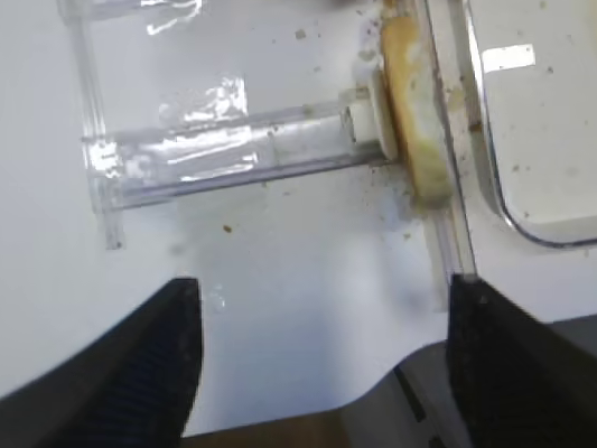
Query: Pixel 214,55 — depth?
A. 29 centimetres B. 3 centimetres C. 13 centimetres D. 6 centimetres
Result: A.
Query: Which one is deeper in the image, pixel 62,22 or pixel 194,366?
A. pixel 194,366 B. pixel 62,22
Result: B.
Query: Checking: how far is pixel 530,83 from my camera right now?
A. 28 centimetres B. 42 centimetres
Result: A.
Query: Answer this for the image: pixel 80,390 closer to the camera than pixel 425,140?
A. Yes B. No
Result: A.
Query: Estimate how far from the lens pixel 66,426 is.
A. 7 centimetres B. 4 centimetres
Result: A.
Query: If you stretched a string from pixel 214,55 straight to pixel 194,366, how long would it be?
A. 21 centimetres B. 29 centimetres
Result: A.
